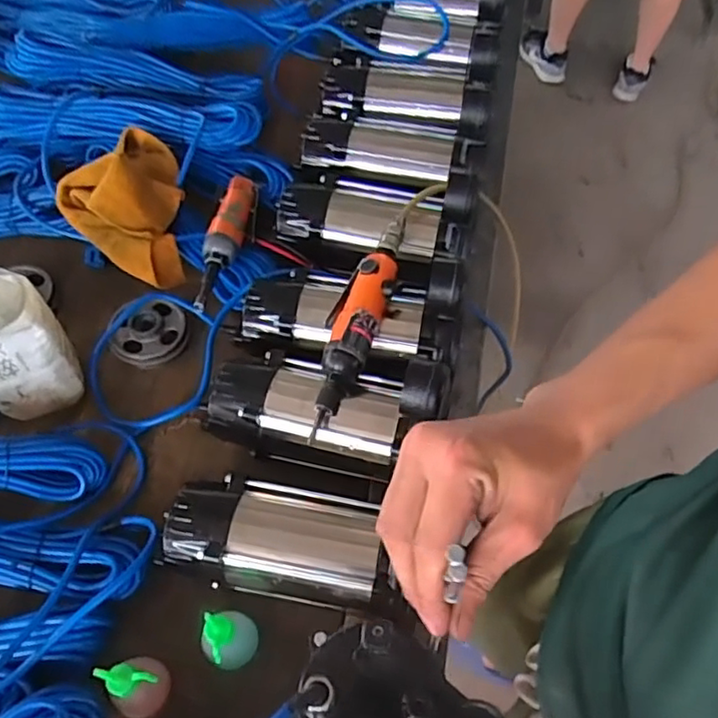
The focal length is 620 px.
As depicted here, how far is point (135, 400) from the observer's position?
2.330 feet

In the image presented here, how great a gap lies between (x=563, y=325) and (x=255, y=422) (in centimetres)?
147.8

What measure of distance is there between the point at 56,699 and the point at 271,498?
0.23 metres

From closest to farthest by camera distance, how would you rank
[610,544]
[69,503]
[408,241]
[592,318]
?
[610,544] < [69,503] < [408,241] < [592,318]

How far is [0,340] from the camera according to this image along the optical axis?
600 millimetres

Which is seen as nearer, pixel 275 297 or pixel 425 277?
pixel 275 297

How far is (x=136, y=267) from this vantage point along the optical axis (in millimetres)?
753

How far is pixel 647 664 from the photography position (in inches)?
13.14

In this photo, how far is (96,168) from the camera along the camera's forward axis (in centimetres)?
78.3

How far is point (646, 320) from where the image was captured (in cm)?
36.6

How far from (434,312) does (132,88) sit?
1.941ft

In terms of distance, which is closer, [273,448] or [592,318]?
[273,448]

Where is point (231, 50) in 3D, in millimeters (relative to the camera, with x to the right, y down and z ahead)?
(-203, -482, 1063)

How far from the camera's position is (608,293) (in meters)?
1.93

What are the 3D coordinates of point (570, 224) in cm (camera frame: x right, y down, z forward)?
(68.9, -41.4, 207.5)

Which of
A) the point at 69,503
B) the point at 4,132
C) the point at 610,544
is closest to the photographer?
the point at 610,544

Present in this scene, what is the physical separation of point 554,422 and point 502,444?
4.4 centimetres

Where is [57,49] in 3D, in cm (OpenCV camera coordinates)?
(-42.1, -42.3, 93.0)

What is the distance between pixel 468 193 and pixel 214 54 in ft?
1.97

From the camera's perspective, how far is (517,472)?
29.7 cm

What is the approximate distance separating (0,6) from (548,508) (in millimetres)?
1207

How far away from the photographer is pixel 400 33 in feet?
3.25

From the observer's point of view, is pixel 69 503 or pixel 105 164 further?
pixel 105 164
